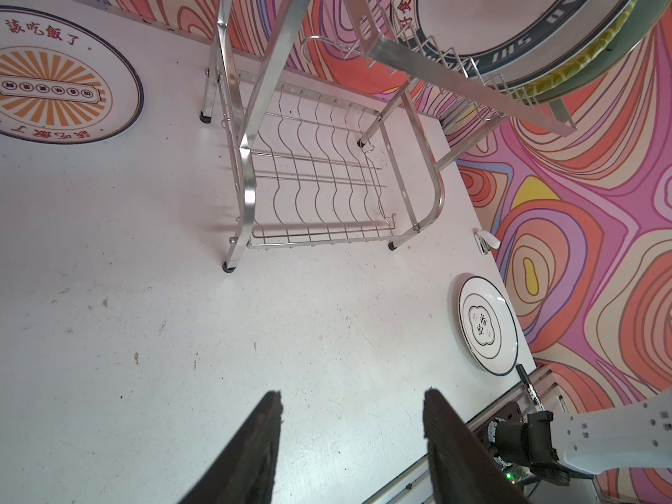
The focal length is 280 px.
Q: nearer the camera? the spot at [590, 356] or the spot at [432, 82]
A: the spot at [432, 82]
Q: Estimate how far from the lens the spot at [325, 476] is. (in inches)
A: 14.3 inches
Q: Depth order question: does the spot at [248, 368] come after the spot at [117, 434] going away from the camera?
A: yes
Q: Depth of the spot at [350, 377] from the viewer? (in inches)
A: 16.7 inches
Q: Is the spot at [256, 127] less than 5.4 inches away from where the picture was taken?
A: no
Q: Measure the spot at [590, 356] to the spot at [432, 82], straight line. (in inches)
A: 30.7 inches
